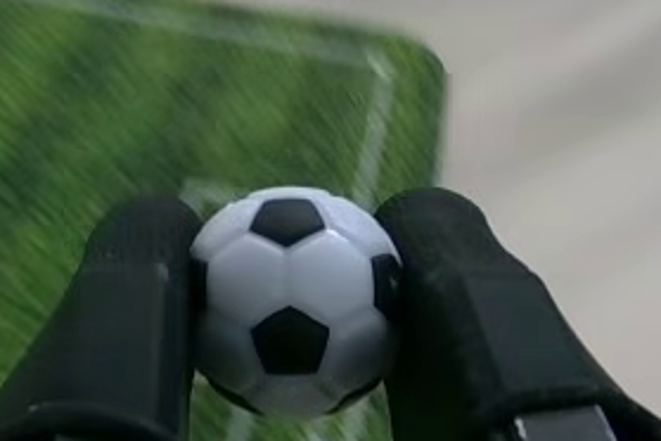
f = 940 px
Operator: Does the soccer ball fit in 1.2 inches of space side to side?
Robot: yes
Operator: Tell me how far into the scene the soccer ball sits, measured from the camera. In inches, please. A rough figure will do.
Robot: approximately 3 inches
